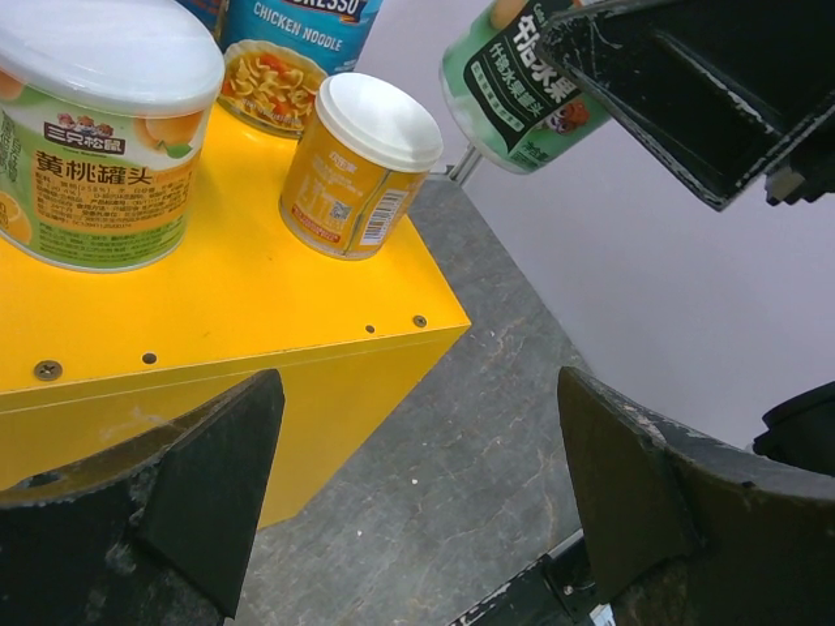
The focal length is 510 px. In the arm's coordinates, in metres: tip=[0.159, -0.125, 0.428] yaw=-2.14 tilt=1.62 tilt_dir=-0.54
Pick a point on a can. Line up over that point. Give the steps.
Can: at (372, 144)
Going straight down, the gripper lands at: (327, 480)
Gap right in the image ≈ -0.021 m (as if seen from straight overhead; perspective puts the point's pixel right of the landing spot)
Gap up in the image ≈ 0.124 m
Image right, in the arm's axes = (cos(yaw), sin(yaw)) = (cos(-2.14), sin(-2.14)) = (-0.539, -0.842)
Image up, in the arm's axes = (-sin(yaw), cos(yaw)) = (0.842, -0.539)
Move = gap right * image right + gap up * image up = -0.021 * (-0.539, -0.842) + 0.124 * (0.842, -0.539) = (0.116, -0.049) m
Target = tip + move = (0.159, -0.125) + (0.116, -0.049) = (0.275, -0.174) m
Distance to move = sqrt(0.116^2 + (-0.049)^2) = 0.126 m
Lined up before the move (within 0.02 m)? 0.126 >= 0.02, so no
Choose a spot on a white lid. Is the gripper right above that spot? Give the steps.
White lid: at (375, 118)
Going straight down, the gripper lands at: (327, 480)
Gap right in the image ≈ -0.023 m (as if seen from straight overhead; perspective puts the point's pixel right of the landing spot)
Gap up in the image ≈ 0.142 m
Image right, in the arm's axes = (cos(yaw), sin(yaw)) = (cos(-2.14), sin(-2.14)) = (-0.539, -0.842)
Image up, in the arm's axes = (-sin(yaw), cos(yaw)) = (0.842, -0.539)
Move = gap right * image right + gap up * image up = -0.023 * (-0.539, -0.842) + 0.142 * (0.842, -0.539) = (0.132, -0.057) m
Target = tip + move = (0.159, -0.125) + (0.132, -0.057) = (0.291, -0.182) m
Distance to move = sqrt(0.132^2 + (-0.057)^2) = 0.144 m
Lined up (within 0.02 m)? 0.144 >= 0.02, so no
